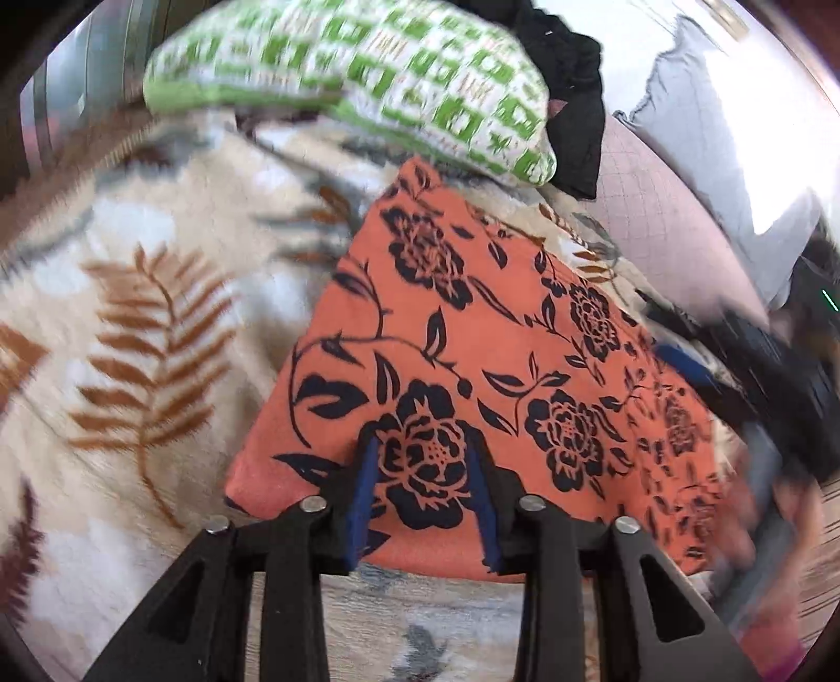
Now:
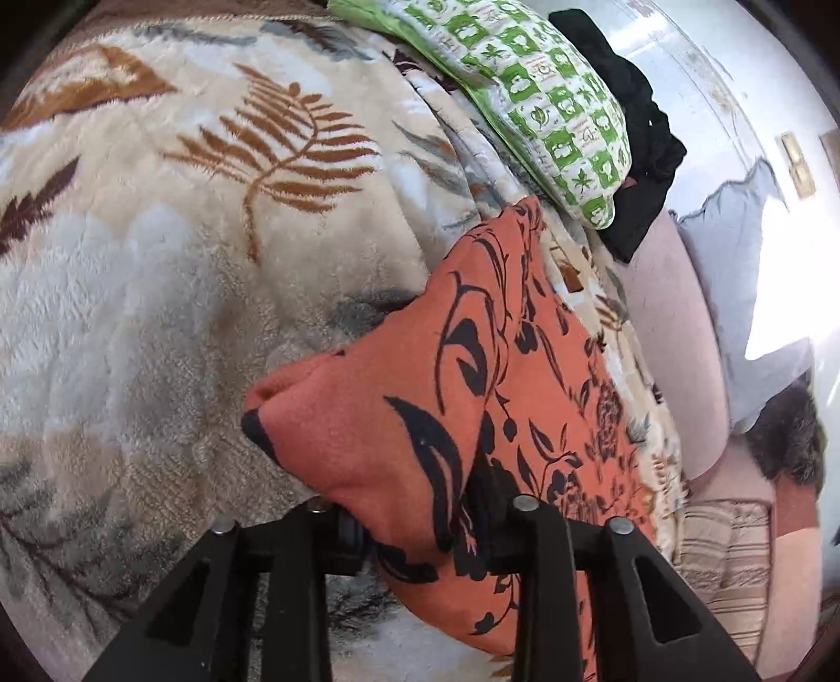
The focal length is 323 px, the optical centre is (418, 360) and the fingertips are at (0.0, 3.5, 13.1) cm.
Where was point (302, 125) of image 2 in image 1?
[157, 310]
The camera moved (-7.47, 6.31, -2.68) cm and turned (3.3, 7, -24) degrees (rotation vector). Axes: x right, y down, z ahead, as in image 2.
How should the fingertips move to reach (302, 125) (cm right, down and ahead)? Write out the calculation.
Match in image 1: (157, 310)
Lens distortion: too large to triangulate
Estimated depth ≈ 15.6 cm
Right of the camera ≈ -7.4 cm
Down from the camera ≈ -15.1 cm
Offset = (right, down, depth) - fingertips = (-7.4, -15.1, 15.6) - (0.0, 3.5, 13.1) = (-7.4, -18.6, 2.5) cm
Is that point where the fingertips would close? no
